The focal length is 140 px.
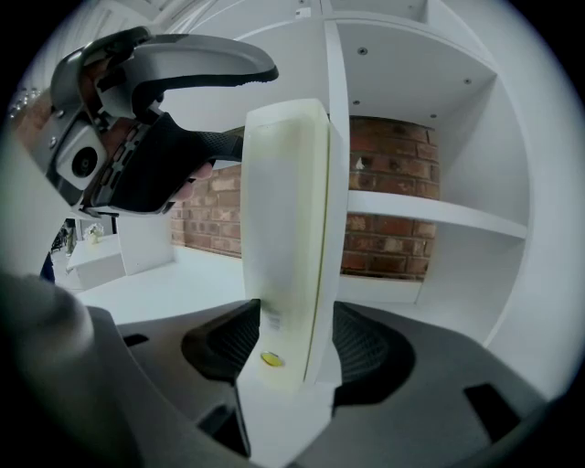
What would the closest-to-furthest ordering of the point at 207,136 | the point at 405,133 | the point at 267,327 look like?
the point at 207,136 → the point at 267,327 → the point at 405,133

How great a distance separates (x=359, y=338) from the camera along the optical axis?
62 mm

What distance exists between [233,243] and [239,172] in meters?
0.25

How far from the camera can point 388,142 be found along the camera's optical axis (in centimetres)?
30.7

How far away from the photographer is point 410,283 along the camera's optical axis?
11.56 inches

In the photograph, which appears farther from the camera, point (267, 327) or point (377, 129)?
point (377, 129)

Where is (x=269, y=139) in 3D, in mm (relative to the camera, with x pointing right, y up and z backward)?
(-21, 72, -92)

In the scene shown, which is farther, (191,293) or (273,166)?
(191,293)

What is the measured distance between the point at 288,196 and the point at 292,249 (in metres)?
0.04

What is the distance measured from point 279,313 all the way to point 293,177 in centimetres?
11.0

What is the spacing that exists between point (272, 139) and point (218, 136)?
48mm

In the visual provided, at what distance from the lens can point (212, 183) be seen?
0.46 meters

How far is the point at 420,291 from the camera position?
0.28m

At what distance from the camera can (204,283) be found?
369mm

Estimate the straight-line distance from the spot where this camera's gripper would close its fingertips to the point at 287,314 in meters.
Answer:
0.01

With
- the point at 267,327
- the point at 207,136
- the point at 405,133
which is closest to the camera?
the point at 207,136

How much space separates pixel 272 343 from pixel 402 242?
0.41 meters

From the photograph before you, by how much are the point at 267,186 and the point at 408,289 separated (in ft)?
1.37

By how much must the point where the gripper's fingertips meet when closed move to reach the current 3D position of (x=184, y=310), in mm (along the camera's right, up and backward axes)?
(-272, -136, -154)

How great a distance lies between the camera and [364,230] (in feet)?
1.22

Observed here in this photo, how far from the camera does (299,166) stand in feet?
0.29

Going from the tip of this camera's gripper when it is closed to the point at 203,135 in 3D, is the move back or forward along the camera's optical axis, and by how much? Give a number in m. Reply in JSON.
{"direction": "back", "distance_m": 0.022}

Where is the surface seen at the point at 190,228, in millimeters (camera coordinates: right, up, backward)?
(-467, 27, -521)

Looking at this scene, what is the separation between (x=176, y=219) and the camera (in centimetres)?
54.6

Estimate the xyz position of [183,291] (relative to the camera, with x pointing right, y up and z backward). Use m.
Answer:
(-0.338, -0.170, -0.327)

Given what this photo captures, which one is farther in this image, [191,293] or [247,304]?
[191,293]

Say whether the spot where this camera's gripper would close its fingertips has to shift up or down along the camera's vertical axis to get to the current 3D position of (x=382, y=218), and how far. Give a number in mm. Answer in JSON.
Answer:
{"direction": "up", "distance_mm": 96}
